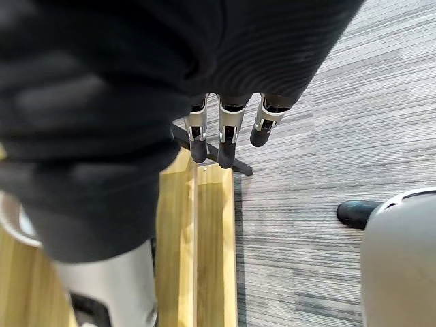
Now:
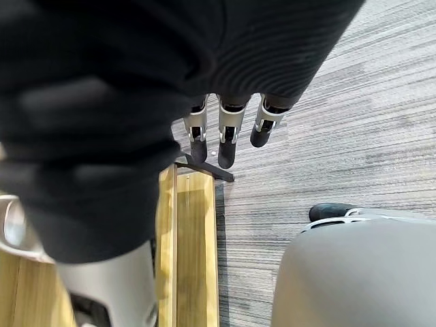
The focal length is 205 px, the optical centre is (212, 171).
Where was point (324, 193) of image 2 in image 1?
[354, 189]
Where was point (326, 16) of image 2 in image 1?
on the gripper
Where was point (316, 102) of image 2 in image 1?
[347, 91]
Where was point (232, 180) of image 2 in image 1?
[251, 174]
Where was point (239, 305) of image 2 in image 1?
[257, 304]
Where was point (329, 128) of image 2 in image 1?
[361, 119]
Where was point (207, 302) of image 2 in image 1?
[225, 299]
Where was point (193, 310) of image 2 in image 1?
[209, 307]
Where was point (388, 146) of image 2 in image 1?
[428, 140]
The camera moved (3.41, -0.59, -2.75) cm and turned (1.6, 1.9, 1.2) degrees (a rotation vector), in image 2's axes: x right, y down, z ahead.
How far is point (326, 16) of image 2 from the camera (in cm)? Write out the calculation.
In image 1: it moves with the camera, so can't triangulate
Depth: about 5.1 cm
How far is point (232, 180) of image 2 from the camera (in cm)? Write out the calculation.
In image 1: (251, 174)
Lens distortion: small
With the camera's turn undone = (251, 174) rotated by (-1.6, -1.9, -1.2) degrees = (244, 179)
Parallax in x = 244 - 232 = 12 px
Pixels from centre = 244 - 212 = 32 px
Depth = (focal length * move right - pixels from centre * move ahead) / parallax = (205 * 3.41 - 32 * (-2.75)) / 12 = (699.05 - (-88)) / 12 = 787.05 / 12 = 65.6 cm
